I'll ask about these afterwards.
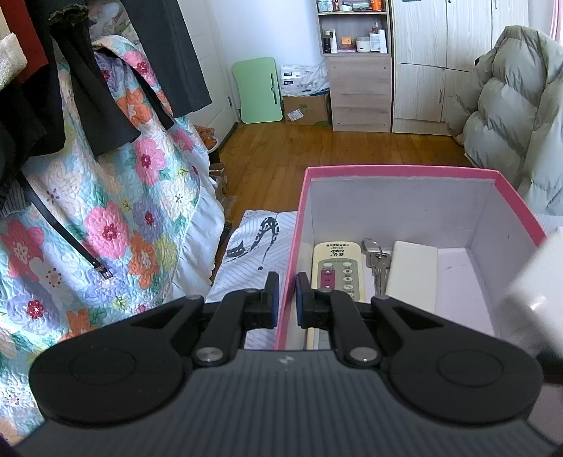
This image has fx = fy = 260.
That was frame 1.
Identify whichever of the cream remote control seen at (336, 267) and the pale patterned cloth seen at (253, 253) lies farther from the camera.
pale patterned cloth
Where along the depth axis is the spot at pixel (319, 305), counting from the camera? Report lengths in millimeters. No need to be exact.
96
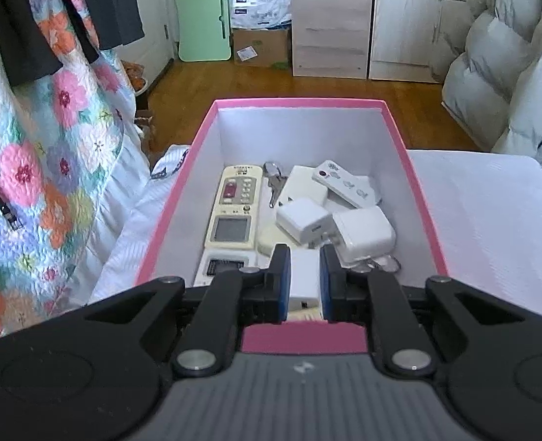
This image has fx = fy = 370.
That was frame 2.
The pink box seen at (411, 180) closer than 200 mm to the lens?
No.
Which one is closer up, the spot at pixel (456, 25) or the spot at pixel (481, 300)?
spot at pixel (481, 300)
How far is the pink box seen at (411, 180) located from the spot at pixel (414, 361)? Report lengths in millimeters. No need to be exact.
263
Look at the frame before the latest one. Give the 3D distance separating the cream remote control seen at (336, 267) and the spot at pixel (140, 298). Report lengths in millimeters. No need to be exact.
714
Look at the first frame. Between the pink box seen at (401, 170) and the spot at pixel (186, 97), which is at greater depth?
spot at pixel (186, 97)
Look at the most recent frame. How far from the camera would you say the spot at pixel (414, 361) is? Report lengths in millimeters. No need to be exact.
59
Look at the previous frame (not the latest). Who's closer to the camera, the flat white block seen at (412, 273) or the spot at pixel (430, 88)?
flat white block seen at (412, 273)
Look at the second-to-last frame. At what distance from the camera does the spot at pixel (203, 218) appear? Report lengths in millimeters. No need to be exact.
1012
